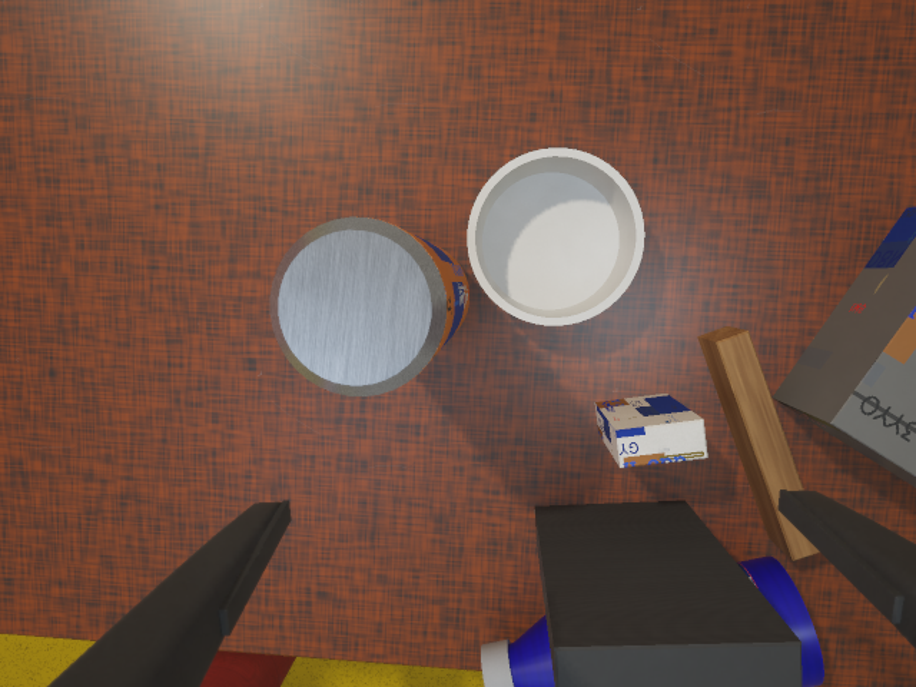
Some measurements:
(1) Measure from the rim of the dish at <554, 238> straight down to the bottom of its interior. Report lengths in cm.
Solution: about 3 cm
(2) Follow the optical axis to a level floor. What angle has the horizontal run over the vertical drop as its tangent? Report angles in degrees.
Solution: about 7°
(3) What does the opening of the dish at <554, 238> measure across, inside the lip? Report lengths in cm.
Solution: about 7 cm
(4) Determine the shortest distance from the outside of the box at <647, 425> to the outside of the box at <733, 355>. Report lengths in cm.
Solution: about 2 cm
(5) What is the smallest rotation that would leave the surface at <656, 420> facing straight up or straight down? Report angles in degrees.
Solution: about 88°
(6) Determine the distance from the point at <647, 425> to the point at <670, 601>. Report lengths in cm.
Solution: about 7 cm
